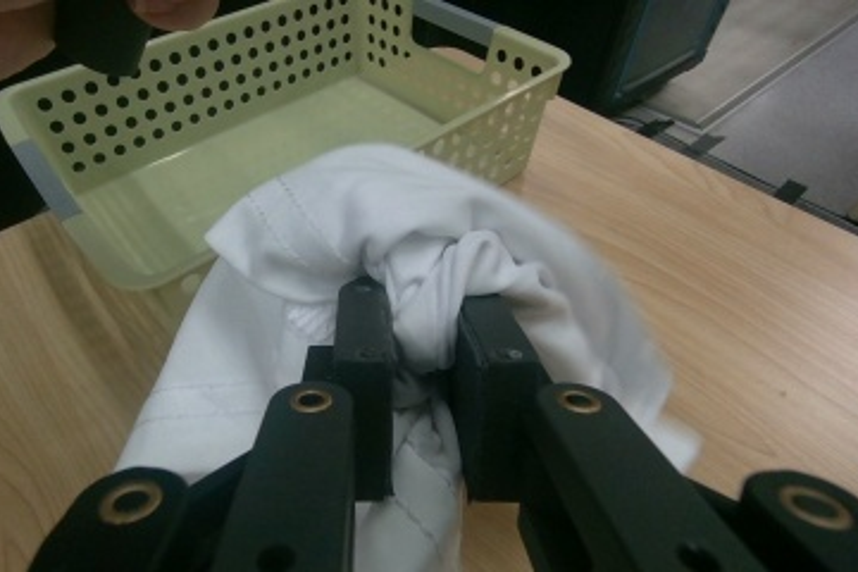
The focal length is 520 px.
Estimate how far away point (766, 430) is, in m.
0.244
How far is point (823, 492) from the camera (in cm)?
5.4
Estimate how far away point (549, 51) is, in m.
0.323
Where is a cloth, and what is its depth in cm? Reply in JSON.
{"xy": [403, 251], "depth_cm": 10.1}
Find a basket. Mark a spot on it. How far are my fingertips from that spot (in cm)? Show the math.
Where the fingertips would meet: at (411, 315), depth ≈ 11.2 cm
Basket: at (260, 72), depth ≈ 40.8 cm
Ahead = object depth − fingertip depth = 40.8 − 11.2 = 29.6 cm
Right of the fingertips ≈ -9.5 cm
Down from the fingertips ≈ -17.5 cm
Straight-line distance = √(ahead² + right² + down²) = √(29.6² + (-9.5)² + (-17.5)²) = 35.7 cm
